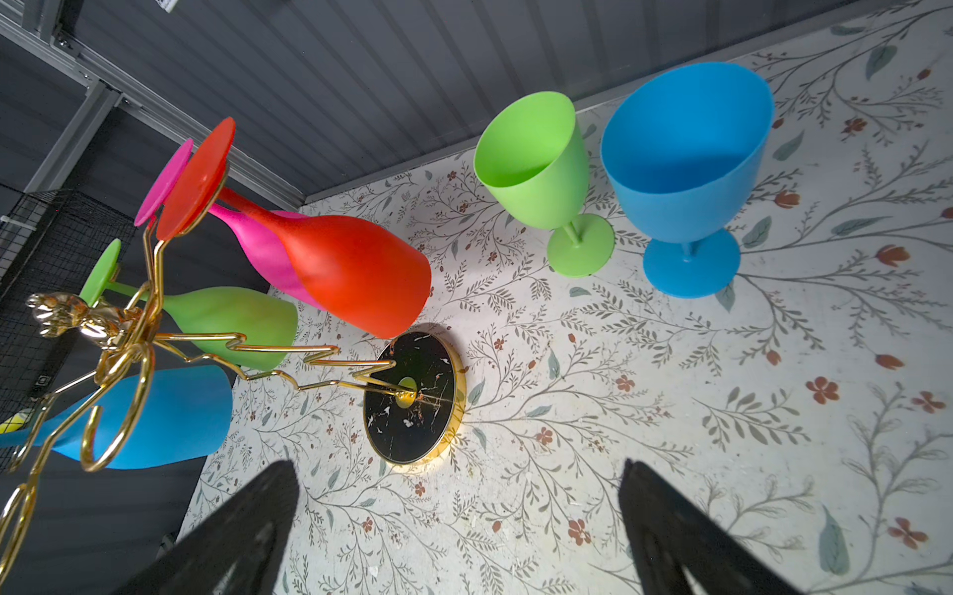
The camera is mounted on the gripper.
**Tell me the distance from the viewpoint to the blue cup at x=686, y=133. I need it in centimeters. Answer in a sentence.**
The distance from the camera to the blue cup at x=686, y=133 is 22.8 cm.

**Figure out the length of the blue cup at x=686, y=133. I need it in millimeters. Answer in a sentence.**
Along its longest axis, the blue cup at x=686, y=133 measures 180 mm.

